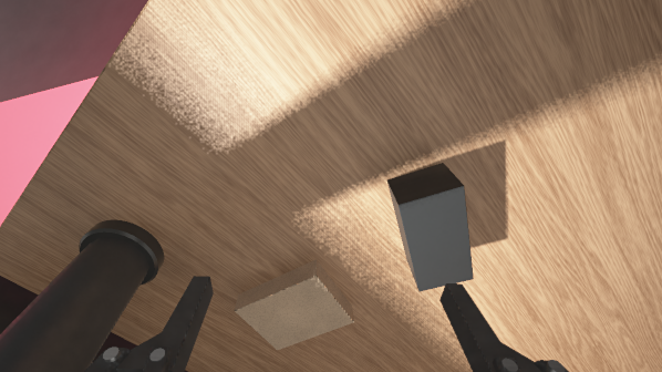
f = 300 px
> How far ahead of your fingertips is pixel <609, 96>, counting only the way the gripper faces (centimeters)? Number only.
19.1
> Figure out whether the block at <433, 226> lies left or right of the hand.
right
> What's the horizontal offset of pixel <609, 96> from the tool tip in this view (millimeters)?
right: 256
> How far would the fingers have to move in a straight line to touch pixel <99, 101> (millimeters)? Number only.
281
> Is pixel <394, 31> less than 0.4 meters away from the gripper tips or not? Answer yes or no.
Yes
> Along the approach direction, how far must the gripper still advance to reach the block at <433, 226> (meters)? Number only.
0.140
